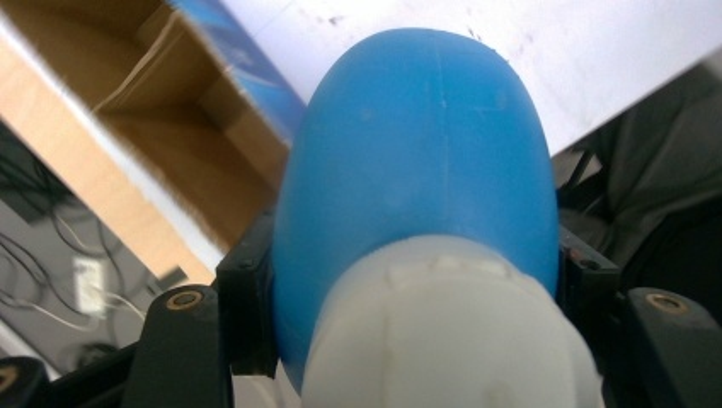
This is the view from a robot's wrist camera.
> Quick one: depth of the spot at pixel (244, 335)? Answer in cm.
That's 7.8 cm.
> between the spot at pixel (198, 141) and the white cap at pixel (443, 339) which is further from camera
The spot at pixel (198, 141) is the farther one.
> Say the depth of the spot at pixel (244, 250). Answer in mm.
I'd say 84 mm.
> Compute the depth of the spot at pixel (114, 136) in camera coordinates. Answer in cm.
Maybe 26.1 cm.
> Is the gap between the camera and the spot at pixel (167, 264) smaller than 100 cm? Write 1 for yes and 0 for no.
1
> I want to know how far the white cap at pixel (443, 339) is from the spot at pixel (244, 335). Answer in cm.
I'd say 4.7 cm.
